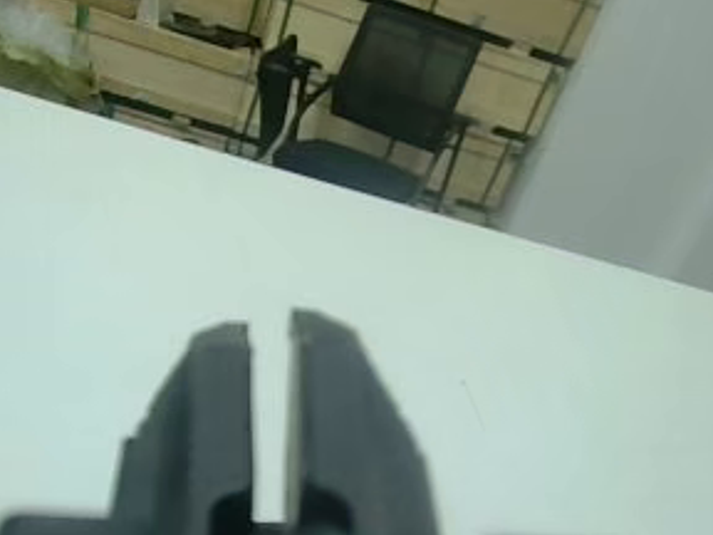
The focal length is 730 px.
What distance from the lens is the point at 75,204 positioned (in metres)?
0.474

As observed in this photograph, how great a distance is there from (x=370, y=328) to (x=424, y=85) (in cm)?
228.4

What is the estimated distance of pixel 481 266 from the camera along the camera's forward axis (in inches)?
25.28

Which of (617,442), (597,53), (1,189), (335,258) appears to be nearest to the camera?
(617,442)

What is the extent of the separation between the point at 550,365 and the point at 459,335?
0.196 feet

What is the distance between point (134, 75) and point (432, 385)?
2.609 m

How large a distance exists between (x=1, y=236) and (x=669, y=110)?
2671 millimetres

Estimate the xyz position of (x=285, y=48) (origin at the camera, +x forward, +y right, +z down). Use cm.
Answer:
(264.4, -24.9, -73.5)

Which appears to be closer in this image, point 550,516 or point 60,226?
point 550,516

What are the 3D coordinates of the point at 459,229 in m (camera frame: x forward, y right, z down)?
(0.740, 0.097, -0.035)

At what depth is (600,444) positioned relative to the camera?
0.391 m

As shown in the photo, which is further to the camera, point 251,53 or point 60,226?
point 251,53

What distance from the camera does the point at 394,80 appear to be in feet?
8.665

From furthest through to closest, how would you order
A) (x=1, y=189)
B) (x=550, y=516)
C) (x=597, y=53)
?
(x=597, y=53) > (x=1, y=189) > (x=550, y=516)

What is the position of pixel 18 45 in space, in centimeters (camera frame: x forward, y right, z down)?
(231.3, -105.3, -68.9)

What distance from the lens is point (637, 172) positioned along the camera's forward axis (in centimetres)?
276.7

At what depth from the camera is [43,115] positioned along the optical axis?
0.649 meters

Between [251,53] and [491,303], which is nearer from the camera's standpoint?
[491,303]

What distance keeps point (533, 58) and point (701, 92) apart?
22.11 inches

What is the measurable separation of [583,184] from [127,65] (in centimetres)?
168.0

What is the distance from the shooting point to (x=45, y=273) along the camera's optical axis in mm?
369

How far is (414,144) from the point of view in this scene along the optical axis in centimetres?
266.6

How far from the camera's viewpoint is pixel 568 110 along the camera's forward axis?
272.2cm
